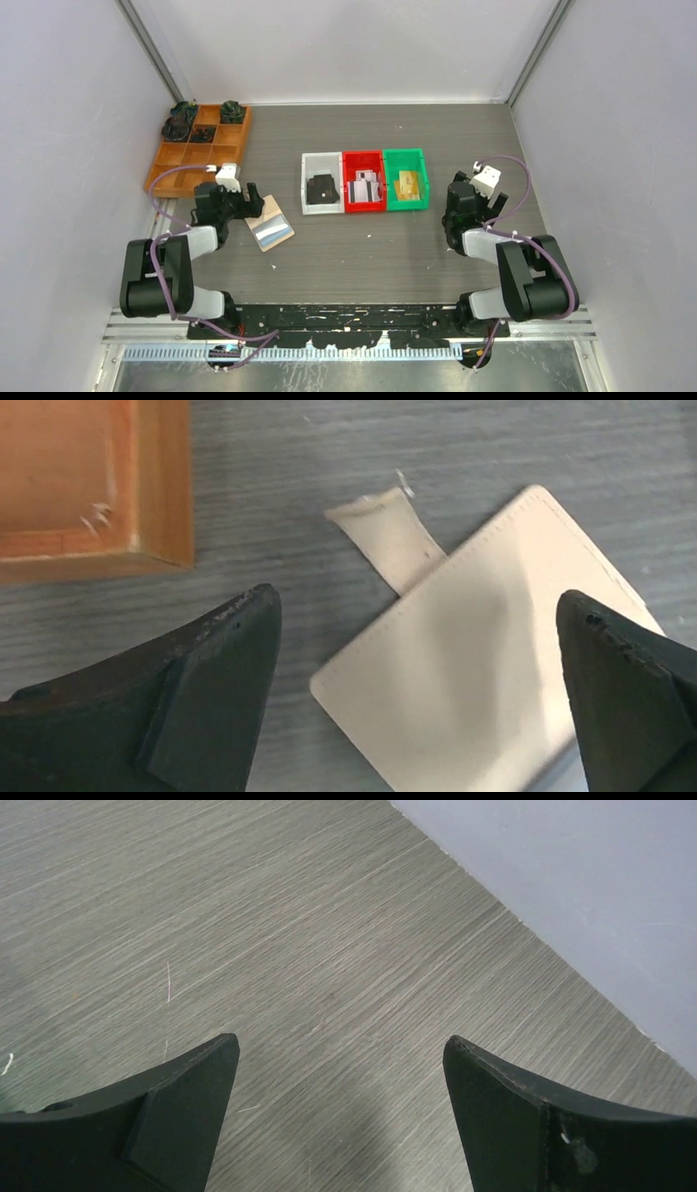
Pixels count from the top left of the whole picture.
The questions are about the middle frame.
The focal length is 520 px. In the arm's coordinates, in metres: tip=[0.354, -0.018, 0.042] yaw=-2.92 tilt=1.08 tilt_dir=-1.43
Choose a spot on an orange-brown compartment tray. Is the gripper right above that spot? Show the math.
Orange-brown compartment tray: pixel (163, 427)
Where the gripper would land: (407, 606)
Offset right in the picture ≈ -0.072 m
Offset up in the picture ≈ 0.047 m
Picture right, in the arm's axes = (cos(yaw), sin(yaw)) = (cos(-2.92), sin(-2.92)) = (-0.976, -0.220)
Picture up, in the arm's axes = (-sin(yaw), cos(yaw)) = (0.220, -0.976)
Move = offset right × picture right + offset up × picture up = -0.072 × (-0.976, -0.220) + 0.047 × (0.220, -0.976) = (0.081, -0.030) m
Target = tip + move = (0.354, -0.018) + (0.081, -0.030) = (0.435, -0.048) m
Distance to move = √(0.081² + (-0.030)²) = 0.086 m
Lined up (within 0.02 m)? 0.086 ≥ 0.02, so no
